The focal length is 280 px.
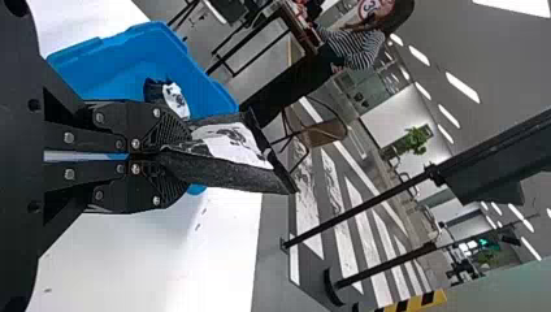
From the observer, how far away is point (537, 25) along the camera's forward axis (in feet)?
9.35

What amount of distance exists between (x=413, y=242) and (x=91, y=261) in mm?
6997

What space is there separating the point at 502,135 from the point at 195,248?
177.9cm

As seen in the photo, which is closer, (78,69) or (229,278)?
(78,69)

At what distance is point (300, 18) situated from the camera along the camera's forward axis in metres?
1.81

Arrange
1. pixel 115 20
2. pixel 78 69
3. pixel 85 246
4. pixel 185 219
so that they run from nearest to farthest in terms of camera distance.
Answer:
pixel 85 246 < pixel 78 69 < pixel 185 219 < pixel 115 20

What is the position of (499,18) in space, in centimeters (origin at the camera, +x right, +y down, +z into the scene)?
(257.2, -159.1, 326.7)

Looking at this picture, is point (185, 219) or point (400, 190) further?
point (400, 190)

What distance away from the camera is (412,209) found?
6.65m

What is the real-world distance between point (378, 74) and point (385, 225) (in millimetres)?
3296

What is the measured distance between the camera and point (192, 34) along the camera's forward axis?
2.92 m

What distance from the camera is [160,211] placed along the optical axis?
0.41 m

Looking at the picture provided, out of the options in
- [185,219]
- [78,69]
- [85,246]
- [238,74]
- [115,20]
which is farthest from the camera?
[238,74]

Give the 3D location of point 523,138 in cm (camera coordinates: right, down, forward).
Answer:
(131.3, -8.9, 150.6)

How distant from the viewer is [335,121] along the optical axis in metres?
2.57

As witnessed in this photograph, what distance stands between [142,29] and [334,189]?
12.097ft

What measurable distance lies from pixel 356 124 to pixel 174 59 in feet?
20.98

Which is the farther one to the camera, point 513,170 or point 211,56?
point 211,56

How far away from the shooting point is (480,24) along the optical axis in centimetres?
362.6

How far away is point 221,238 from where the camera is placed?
0.49m

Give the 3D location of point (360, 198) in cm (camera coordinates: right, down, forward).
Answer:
(143.3, 76.5, 497.5)

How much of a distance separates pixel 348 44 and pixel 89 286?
1945 millimetres

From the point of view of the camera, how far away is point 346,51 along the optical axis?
1897 millimetres
